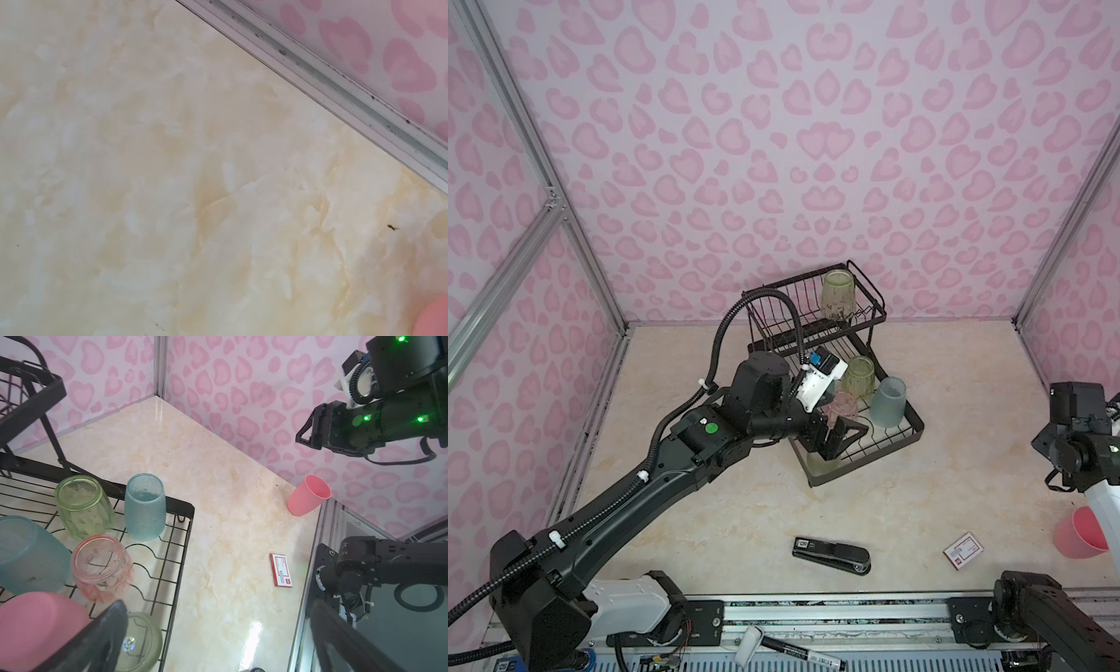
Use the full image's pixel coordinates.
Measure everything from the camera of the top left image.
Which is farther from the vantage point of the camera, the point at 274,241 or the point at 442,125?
the point at 442,125

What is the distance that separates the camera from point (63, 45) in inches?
15.72

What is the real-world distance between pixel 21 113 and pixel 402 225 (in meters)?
0.339

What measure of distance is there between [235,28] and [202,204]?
196 millimetres

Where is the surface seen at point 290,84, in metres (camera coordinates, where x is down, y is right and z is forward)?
(-0.070, 0.061, 0.345)

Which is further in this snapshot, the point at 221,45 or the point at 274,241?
the point at 221,45

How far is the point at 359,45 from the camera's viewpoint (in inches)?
13.43

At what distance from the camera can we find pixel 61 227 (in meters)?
0.351

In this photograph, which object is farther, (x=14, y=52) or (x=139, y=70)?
(x=14, y=52)

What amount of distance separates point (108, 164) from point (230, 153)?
0.338ft

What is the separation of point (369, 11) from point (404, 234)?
0.172 metres

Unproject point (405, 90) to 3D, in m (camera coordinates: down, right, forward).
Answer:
(-0.068, 0.171, 0.337)

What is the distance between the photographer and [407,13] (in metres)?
0.269

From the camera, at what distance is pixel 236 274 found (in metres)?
0.311

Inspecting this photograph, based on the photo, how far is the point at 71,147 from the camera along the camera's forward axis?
36.9cm

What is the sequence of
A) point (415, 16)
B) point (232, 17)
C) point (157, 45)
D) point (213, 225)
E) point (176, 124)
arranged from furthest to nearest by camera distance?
1. point (232, 17)
2. point (157, 45)
3. point (176, 124)
4. point (213, 225)
5. point (415, 16)

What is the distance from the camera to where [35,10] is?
1.363 feet

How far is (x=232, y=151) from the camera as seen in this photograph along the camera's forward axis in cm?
33.9

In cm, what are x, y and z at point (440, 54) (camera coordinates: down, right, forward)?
(-8.3, 16.8, 27.4)

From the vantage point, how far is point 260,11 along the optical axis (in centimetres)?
42.5

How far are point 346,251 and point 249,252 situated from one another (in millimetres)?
77

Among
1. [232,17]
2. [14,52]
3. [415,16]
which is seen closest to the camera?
[415,16]

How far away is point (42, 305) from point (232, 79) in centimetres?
22.6
